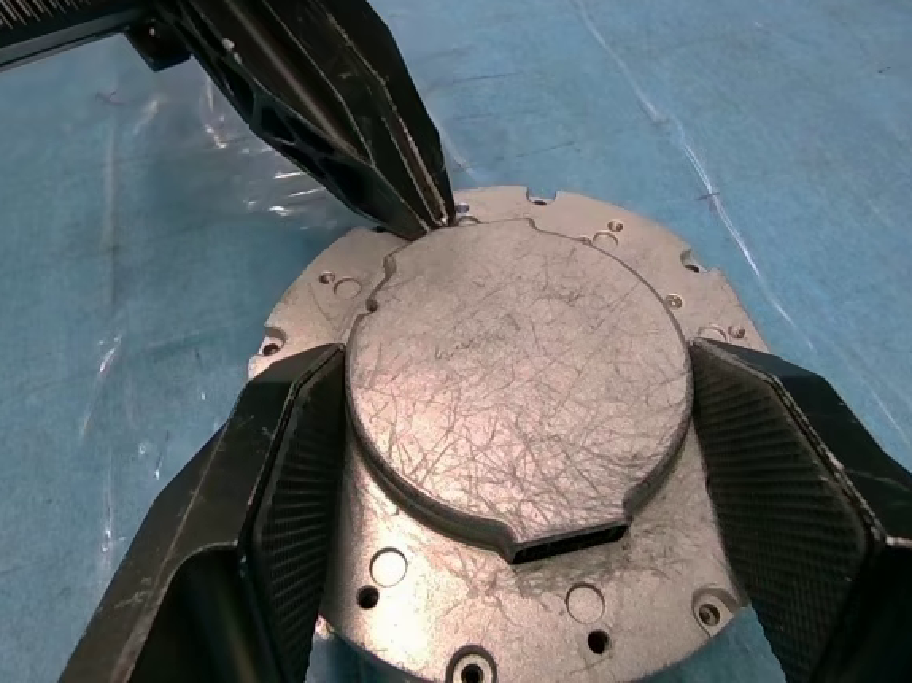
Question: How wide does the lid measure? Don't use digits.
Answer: five centimetres

